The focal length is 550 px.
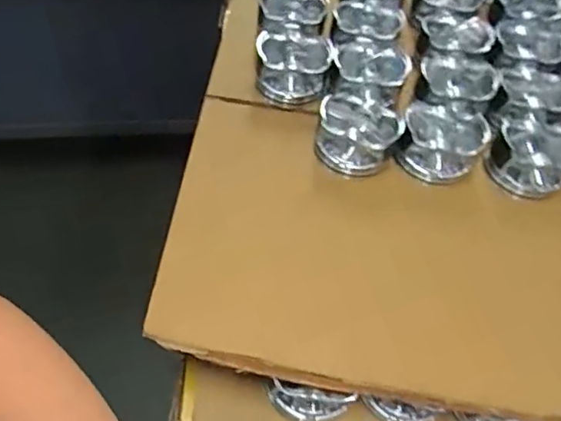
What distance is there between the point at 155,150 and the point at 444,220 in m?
1.103

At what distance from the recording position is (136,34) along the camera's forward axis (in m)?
1.278

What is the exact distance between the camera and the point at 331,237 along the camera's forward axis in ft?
2.027

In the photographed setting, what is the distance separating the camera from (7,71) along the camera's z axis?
4.392ft

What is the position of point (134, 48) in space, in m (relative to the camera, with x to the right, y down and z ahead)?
(-0.352, -0.390, 1.316)

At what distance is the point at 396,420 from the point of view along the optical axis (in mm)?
461

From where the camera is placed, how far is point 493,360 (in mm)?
622

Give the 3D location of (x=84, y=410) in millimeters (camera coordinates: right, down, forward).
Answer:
(-106, 108, 283)

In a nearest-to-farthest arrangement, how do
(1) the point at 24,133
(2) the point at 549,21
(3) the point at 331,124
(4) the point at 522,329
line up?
(3) the point at 331,124 → (4) the point at 522,329 → (2) the point at 549,21 → (1) the point at 24,133

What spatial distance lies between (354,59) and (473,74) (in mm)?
131

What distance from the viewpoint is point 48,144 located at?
152.6cm

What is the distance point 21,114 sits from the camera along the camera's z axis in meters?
1.427

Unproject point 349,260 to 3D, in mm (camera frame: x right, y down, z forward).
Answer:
(78, 57, 628)

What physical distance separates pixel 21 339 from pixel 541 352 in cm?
54.3

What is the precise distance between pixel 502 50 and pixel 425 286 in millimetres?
287

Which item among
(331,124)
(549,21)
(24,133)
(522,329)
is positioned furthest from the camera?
(24,133)

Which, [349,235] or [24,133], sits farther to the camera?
[24,133]

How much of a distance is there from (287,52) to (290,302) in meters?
0.284

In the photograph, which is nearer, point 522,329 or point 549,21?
point 522,329

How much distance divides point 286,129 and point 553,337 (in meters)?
0.369

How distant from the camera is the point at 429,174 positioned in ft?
1.852

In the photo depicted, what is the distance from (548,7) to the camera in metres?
0.719
